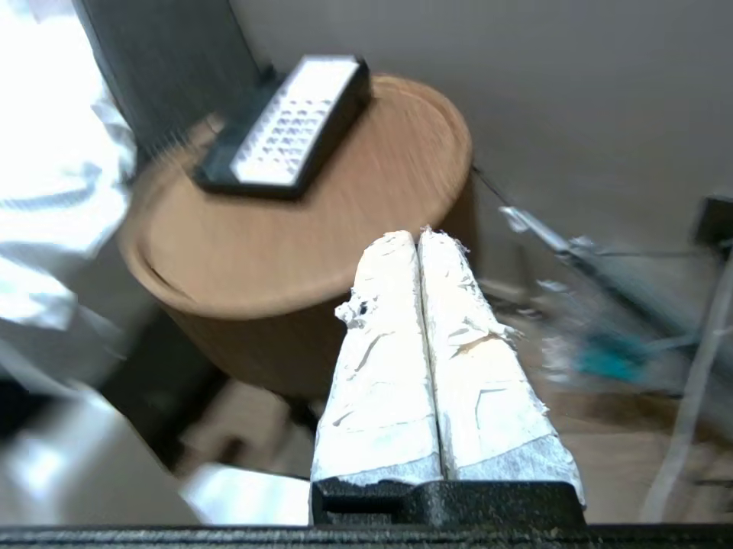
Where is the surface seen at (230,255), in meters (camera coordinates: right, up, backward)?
(-0.141, 0.020, -0.514)

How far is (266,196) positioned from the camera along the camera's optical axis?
0.545 metres

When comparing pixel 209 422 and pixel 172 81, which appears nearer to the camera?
pixel 172 81

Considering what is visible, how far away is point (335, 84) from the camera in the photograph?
0.586 m

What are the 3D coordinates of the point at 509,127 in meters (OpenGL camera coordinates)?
(0.208, 0.213, -0.712)

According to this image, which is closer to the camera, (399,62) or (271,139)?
(271,139)

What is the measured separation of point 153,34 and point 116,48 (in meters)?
0.065

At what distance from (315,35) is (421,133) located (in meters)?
0.328

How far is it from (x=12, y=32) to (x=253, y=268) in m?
0.622

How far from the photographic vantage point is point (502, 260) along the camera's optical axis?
97.0 cm

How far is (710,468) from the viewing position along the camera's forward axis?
0.776 meters

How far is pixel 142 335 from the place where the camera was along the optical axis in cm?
90.1

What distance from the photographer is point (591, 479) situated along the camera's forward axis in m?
0.823

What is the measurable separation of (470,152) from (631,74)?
22.9 cm

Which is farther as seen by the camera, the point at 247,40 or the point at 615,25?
the point at 247,40

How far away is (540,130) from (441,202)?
0.998ft

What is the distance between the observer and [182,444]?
3.532 ft

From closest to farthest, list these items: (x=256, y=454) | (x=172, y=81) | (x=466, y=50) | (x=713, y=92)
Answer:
(x=713, y=92), (x=466, y=50), (x=172, y=81), (x=256, y=454)

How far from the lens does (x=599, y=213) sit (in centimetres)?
74.3

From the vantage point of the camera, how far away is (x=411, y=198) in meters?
0.499

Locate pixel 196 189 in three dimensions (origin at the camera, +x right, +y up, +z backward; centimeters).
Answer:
(-20.7, 10.3, -60.3)

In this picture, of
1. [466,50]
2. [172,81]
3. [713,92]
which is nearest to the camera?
[713,92]

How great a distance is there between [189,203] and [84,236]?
232 millimetres
